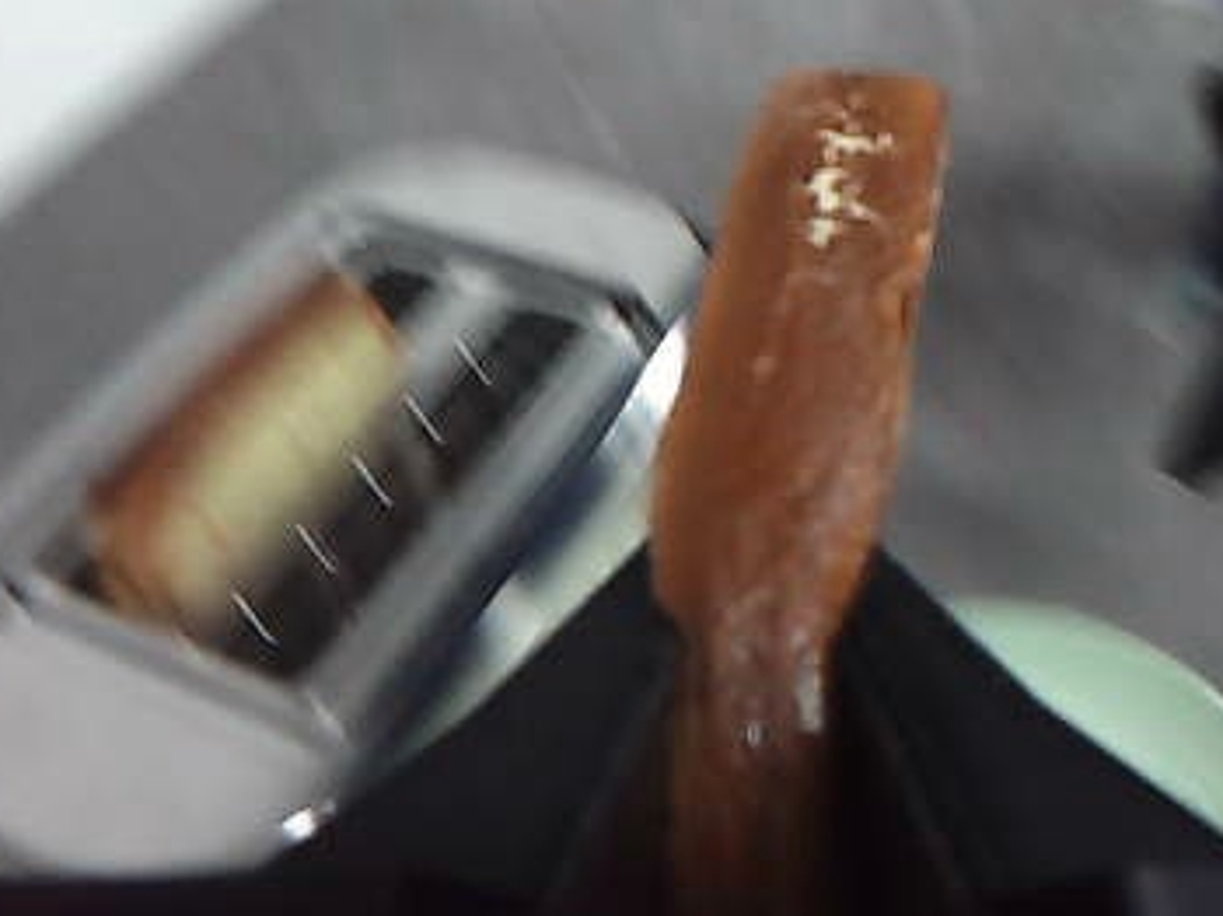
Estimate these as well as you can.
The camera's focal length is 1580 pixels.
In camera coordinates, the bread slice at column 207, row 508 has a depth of 403 mm.
